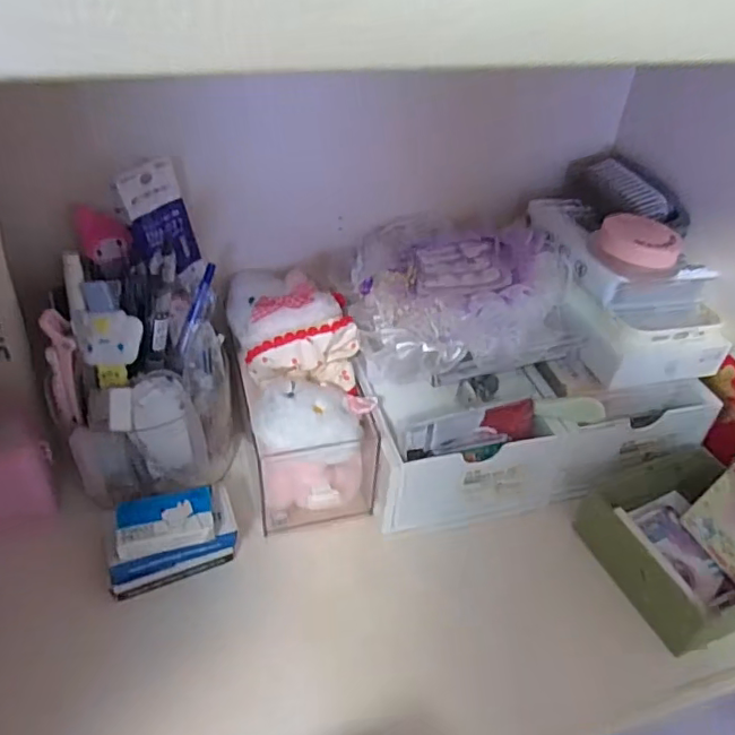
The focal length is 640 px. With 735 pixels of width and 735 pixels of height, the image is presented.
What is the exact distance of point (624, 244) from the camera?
38.8 cm

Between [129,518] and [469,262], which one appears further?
[469,262]

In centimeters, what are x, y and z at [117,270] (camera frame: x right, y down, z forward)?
(-16.1, -6.2, 40.9)

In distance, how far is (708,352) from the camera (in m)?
0.410

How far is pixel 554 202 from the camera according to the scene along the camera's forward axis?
46.2 cm

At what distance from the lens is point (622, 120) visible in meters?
0.479

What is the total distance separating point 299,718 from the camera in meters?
0.338

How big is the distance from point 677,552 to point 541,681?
4.63 inches

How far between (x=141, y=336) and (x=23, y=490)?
0.116 m

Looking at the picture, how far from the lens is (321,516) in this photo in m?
0.401

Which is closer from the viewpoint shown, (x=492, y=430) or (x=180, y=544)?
(x=180, y=544)

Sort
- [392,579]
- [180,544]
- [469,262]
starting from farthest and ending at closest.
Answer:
1. [469,262]
2. [392,579]
3. [180,544]

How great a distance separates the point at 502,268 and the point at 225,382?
197 mm

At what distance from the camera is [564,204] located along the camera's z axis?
1.507ft

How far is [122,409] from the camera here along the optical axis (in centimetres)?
35.4

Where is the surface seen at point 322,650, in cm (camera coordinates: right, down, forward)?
(-2.5, 16.1, 36.1)

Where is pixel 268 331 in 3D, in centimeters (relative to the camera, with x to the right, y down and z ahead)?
(-6.2, -2.2, 39.7)

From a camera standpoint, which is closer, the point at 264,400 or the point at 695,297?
the point at 264,400

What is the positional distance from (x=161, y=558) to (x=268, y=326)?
148mm

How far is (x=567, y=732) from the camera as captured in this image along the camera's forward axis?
33.7 centimetres

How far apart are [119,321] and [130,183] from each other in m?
0.081

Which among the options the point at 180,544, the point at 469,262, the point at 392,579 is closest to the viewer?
the point at 180,544
